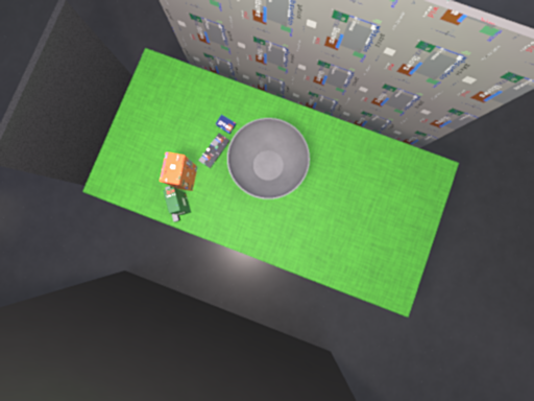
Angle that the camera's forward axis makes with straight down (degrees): 5
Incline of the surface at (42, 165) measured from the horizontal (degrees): 90
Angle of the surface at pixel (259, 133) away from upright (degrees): 34
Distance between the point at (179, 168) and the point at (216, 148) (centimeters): 18
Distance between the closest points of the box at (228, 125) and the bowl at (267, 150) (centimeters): 7
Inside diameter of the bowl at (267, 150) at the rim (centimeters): 23
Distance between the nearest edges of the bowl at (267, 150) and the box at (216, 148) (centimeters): 6
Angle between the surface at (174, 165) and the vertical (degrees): 90
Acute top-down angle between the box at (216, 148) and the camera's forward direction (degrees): 35
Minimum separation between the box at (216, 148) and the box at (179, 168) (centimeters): 2
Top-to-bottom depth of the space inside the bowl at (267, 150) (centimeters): 10
